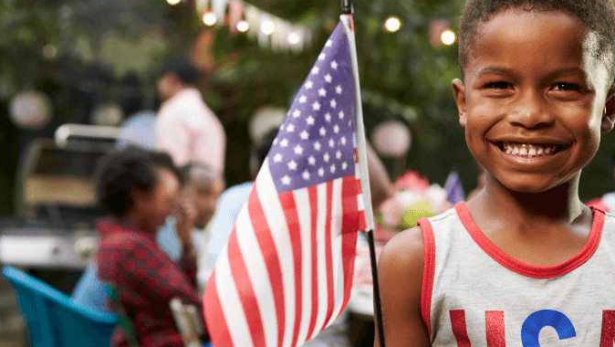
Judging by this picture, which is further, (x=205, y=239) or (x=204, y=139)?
(x=204, y=139)

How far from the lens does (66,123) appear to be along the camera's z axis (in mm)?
8536

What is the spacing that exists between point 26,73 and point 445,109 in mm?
5038

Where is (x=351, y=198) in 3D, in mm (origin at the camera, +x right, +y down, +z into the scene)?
(67, 38, 1083)

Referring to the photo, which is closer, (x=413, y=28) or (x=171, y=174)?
(x=171, y=174)

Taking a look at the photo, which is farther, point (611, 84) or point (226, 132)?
point (226, 132)

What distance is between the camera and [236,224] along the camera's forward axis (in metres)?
1.03

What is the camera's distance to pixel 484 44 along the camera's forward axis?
1.02 m

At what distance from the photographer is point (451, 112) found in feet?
30.3

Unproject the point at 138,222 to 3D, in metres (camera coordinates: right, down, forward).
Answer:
(-0.75, 0.22, 3.21)

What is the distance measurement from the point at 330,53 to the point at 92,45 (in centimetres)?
713

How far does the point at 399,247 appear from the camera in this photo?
1.05 meters

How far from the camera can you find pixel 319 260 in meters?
1.07

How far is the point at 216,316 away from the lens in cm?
99

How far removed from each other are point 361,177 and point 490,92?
0.73ft

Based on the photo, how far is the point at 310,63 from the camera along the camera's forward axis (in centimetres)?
807

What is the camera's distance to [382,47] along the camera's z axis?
7145 millimetres

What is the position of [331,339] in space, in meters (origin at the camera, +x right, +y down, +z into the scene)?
(0.08, 0.52, 2.22)

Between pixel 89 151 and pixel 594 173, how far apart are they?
6.55 m

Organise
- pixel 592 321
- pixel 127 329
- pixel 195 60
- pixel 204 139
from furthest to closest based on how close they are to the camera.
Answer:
pixel 195 60, pixel 204 139, pixel 127 329, pixel 592 321

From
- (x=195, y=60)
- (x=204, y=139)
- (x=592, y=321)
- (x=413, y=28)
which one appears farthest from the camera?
(x=195, y=60)

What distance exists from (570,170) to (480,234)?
16cm

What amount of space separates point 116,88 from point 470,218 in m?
7.90
